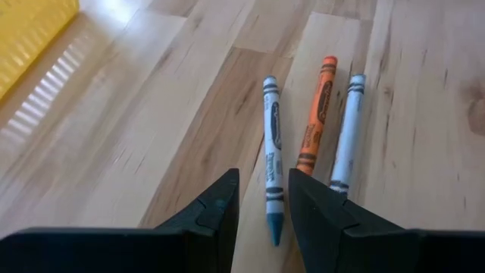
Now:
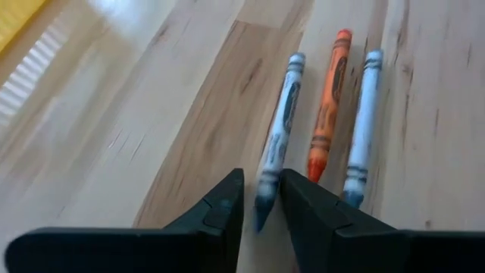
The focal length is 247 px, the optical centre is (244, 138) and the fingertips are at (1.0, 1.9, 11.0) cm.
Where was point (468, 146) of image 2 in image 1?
[442, 163]
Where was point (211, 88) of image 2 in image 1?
[209, 108]
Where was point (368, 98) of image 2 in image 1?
[351, 118]
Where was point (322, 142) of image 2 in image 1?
[307, 159]
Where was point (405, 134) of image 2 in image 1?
[386, 151]
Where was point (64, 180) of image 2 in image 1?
[74, 192]
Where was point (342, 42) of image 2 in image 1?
[328, 67]
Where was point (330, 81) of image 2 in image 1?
[316, 103]
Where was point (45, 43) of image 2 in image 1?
[61, 67]
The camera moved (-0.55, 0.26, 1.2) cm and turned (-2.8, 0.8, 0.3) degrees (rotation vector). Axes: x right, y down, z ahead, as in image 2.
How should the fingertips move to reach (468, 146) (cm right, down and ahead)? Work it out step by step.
Match in image 1: (442, 163)
Lens distortion: small
Corrected for the turn = (442, 163) rotated by (2.8, -0.8, -0.3) degrees = (436, 150)
Disparity in x = 436 - 468 = -32 px
Pixels from centre = 436 - 244 = 192 px
Depth = (focal length * move right - pixels from centre * move ahead) / disparity = (247 * (-0.55) - 192 * 1.2) / (-32) = (-135.85 - 230.4) / (-32) = -366.25 / (-32) = 11.4 cm
Right of the camera ~ 10.5 cm
Down from the camera ~ 0.4 cm
Offset = (right, down, depth) - fingertips = (10.5, 0.4, 11.4) - (1.0, 1.9, 11.0) = (9.5, -1.5, 0.4) cm
Between the fingers? no
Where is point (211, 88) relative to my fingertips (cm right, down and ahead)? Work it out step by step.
Match in image 1: (209, 108)
Lens distortion: small
Corrected for the turn = (209, 108) rotated by (2.8, -0.8, -0.3) degrees = (205, 96)
Disparity in y = 96 - 88 = 8 px, too small to triangulate
Depth by eye ~ 13.4 cm
Right of the camera = (x - centre x) * depth / focal length = (211 - 244) * 13.4 / 247 = -1.8 cm
Down from the camera = (y - centre y) * depth / focal length = (88 - 138) * 13.4 / 247 = -2.7 cm
Offset = (right, down, depth) - fingertips = (-1.8, -2.7, 13.4) - (1.0, 1.9, 11.0) = (-2.8, -4.6, 2.4) cm
Between the fingers? no
